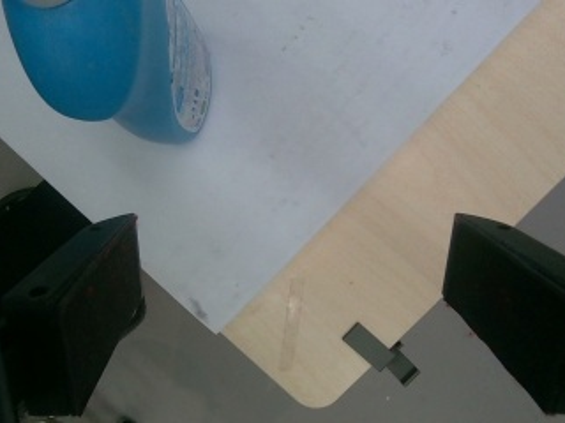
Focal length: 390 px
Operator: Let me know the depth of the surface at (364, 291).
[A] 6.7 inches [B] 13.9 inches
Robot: B
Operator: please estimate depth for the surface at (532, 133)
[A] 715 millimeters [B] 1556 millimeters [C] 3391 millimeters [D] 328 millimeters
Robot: D
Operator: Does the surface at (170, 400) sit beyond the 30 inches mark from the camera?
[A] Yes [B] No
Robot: A
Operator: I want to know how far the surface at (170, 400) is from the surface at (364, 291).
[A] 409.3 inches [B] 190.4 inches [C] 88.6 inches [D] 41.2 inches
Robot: D
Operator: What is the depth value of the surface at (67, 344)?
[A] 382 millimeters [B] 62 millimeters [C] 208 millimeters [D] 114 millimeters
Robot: B
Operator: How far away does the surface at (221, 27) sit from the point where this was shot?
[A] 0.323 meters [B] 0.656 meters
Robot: A
